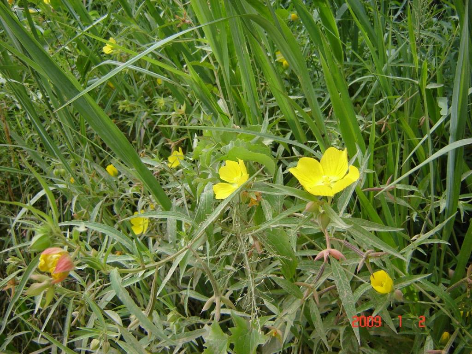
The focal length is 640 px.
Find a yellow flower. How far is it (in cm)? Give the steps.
Position in the image: (326, 173)
Edge pixels: (293, 174), (358, 170)
Size in the image = √((358 - 293)² + (174 - 170)²) = 65 px
Actual size ≈ 5.1 cm
Depth = focal length × actual size / size in the image = 640 × 5.1 / 65 = 50.2 cm
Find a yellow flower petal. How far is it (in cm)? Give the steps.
Position in the image: (308, 172)
Edge pixels: (298, 160), (323, 194)
Size in the image = √((323 - 298)² + (194 - 160)²) = 42 px
Actual size ≈ 3.3 cm
Depth = focal length × actual size / size in the image = 640 × 3.3 / 42 = 50.3 cm
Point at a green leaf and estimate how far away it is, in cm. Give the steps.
Position in the image: (345, 294)
Edge pixels: (333, 258), (360, 343)
Size in the image = √((360 - 333)² + (343 - 258)²) = 89 px
Actual size ≈ 6.5 cm
Depth = focal length × actual size / size in the image = 640 × 6.5 / 89 = 46.7 cm
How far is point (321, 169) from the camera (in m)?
0.503
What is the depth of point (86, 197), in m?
0.686
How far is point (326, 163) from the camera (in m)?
0.505
